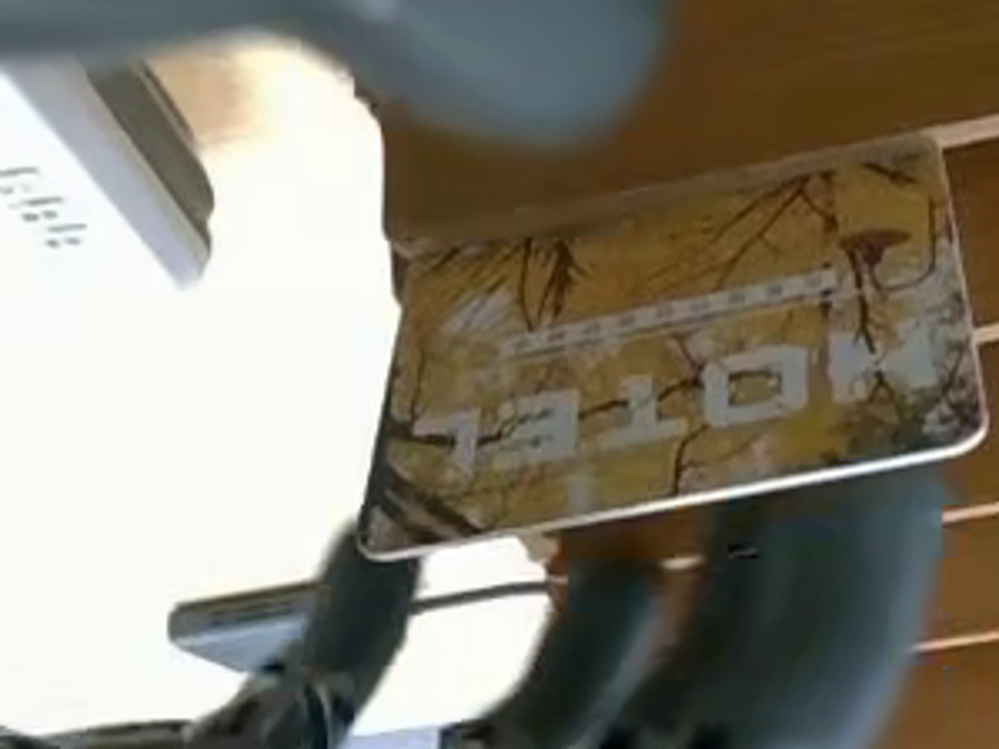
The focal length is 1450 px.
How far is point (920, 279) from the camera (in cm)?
13.0
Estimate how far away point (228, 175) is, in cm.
27.5
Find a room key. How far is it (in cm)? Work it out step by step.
Position in the image: (676, 392)
Edges: (385, 398), (966, 290)
Size in the image = √((966 - 385)² + (398 - 290)²) = 591 px
Actual size ≈ 5.7 cm
Depth = focal length · actual size / size in the image = 1450 · 5.7 / 591 = 14.0 cm
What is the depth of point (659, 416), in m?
0.130
